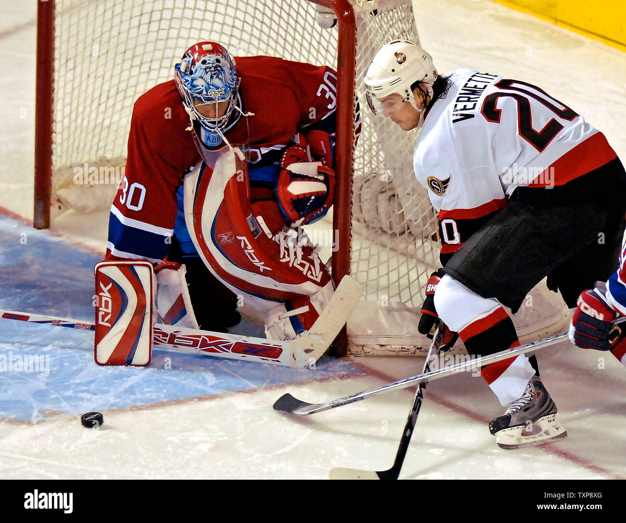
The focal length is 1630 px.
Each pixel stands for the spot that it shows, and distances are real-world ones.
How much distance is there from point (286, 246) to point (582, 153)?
1.29m

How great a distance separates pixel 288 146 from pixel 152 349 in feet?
2.53

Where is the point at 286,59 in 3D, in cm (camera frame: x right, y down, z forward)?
(-9, -67, 543)

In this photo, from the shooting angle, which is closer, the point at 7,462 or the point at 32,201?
the point at 7,462

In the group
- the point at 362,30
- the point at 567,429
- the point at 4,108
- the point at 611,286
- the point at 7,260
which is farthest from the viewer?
the point at 4,108

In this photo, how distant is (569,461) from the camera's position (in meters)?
4.14

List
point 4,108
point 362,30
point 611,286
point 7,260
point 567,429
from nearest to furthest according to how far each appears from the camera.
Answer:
point 611,286
point 567,429
point 362,30
point 7,260
point 4,108

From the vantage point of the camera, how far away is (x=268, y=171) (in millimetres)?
5195

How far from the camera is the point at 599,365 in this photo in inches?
200

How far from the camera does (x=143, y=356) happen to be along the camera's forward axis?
5023 millimetres

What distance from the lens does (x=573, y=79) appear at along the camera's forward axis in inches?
366

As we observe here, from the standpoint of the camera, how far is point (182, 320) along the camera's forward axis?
17.2 feet

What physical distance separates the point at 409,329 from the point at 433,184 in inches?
52.3

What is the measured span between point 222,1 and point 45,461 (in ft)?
13.0

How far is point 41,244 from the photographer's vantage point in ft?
21.5

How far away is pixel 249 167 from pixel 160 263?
421mm

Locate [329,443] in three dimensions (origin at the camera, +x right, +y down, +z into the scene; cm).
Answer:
(4, 49, 436)

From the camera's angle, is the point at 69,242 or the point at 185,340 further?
the point at 69,242

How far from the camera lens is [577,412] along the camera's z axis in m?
4.61

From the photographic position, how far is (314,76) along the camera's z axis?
17.0 ft

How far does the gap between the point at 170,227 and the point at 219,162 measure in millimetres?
272

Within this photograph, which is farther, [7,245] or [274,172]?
[7,245]

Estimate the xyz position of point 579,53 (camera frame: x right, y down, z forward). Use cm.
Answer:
(162, -126, 991)
